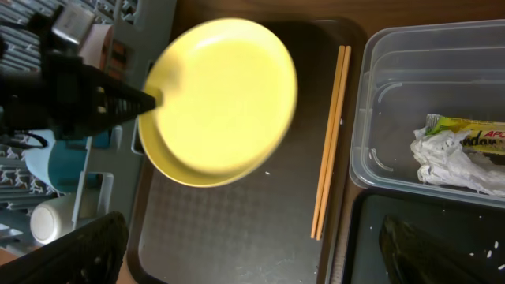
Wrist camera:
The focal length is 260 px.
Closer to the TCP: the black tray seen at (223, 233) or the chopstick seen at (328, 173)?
The chopstick.

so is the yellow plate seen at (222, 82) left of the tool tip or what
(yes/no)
Yes.

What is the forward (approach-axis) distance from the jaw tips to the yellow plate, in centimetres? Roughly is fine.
About 23cm.

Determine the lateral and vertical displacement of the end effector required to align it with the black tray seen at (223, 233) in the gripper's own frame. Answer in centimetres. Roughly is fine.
Left by 4cm, down by 19cm.

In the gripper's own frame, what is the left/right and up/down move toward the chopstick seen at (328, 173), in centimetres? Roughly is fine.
Right by 9cm, down by 9cm.

